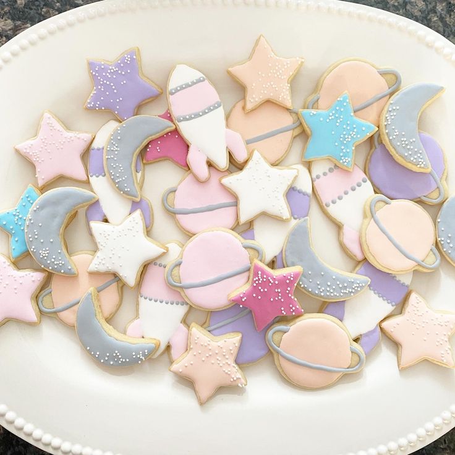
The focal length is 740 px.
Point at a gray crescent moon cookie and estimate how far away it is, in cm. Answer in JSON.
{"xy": [54, 227], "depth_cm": 59.5}
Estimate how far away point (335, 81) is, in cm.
60.3
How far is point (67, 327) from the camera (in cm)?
61.3
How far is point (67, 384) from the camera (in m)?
0.601
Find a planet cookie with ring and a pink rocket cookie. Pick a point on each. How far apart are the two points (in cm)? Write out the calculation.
Planet cookie with ring: at (313, 350), depth ~ 59.6 cm
Pink rocket cookie: at (342, 200), depth ~ 60.6 cm
Gap across the image ~ 12.5 cm
Depth gap = 60.6 - 59.6 = 1.0 cm
Straight-line distance = sqrt(gap across the image**2 + depth gap**2) = sqrt(12.5**2 + 1.0**2) = 12.5 cm
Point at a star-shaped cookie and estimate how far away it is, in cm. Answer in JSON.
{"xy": [210, 362], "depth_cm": 59.2}
